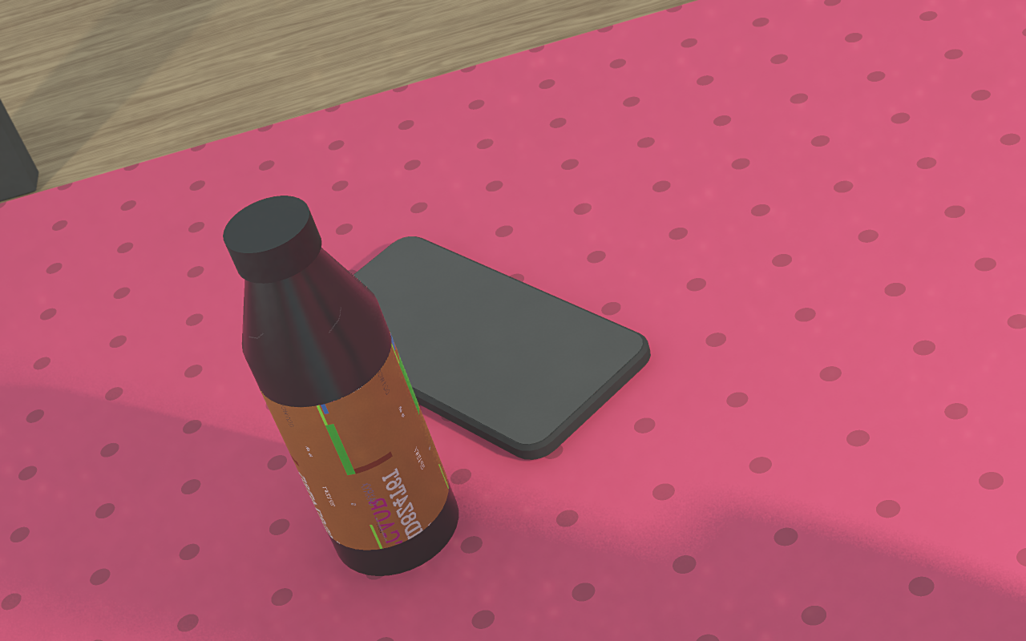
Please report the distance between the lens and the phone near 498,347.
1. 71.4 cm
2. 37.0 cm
1
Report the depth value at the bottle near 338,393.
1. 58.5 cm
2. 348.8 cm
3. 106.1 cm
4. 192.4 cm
1
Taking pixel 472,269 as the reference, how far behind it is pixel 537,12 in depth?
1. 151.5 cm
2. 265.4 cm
1
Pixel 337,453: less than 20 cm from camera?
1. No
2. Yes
1
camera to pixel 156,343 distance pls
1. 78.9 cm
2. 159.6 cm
1
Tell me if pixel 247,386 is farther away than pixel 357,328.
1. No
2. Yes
2
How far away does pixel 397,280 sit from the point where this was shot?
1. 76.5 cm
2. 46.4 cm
1
